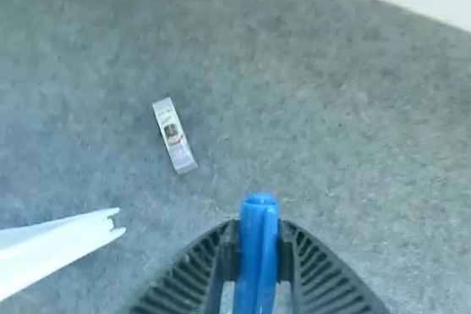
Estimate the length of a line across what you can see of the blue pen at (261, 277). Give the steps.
Real size ≈ 1.2 cm
Edges: (239, 275), (276, 279)
Apparent size = sqrt((276 - 239)^2 + (279 - 275)^2) = 37 px
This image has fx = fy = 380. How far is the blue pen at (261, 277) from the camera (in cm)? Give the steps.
Depth = focal length * real size / apparent size = 380 * 1.2 / 37 = 12.3 cm
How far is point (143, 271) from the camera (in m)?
0.279
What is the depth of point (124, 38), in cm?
34.5
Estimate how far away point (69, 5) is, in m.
0.359
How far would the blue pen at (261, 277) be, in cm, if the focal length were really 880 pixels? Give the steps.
Depth = focal length * real size / apparent size = 880 * 1.2 / 37 = 28.5 cm
